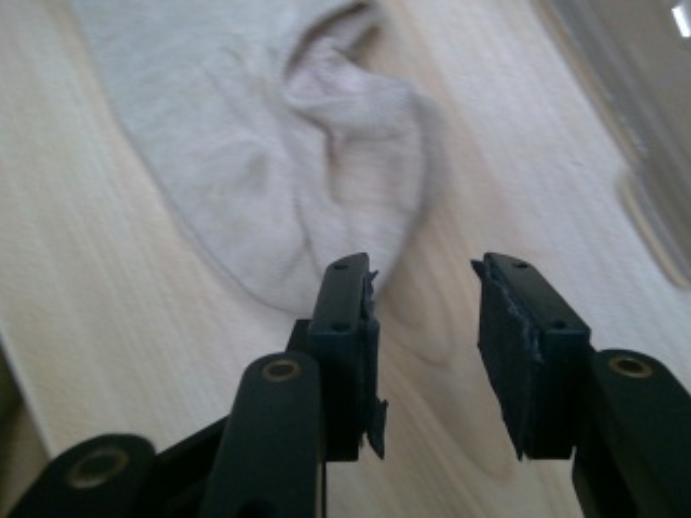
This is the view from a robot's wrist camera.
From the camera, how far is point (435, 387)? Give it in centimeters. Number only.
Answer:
13.6
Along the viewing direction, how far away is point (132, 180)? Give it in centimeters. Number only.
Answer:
15.2
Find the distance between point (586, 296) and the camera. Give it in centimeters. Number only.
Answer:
13.4
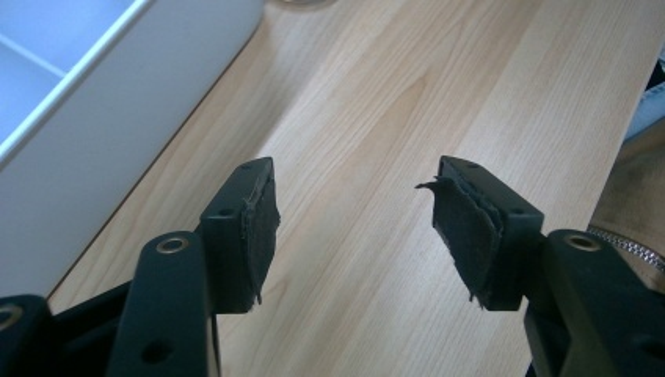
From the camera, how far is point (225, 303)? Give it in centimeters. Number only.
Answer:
8.1
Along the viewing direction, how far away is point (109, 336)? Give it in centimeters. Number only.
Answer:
6.6
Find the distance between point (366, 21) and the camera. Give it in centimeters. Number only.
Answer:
21.6
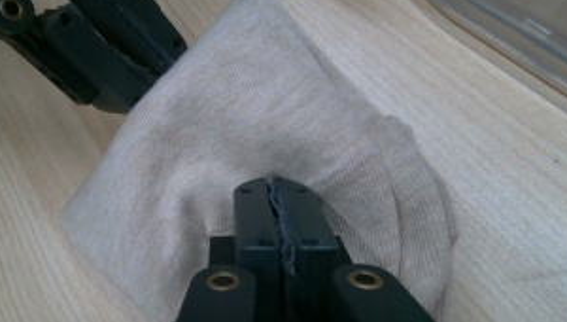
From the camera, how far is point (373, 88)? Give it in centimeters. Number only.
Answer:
13.4
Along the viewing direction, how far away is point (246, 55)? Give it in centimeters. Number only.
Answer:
9.5
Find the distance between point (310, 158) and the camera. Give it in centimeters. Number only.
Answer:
9.6
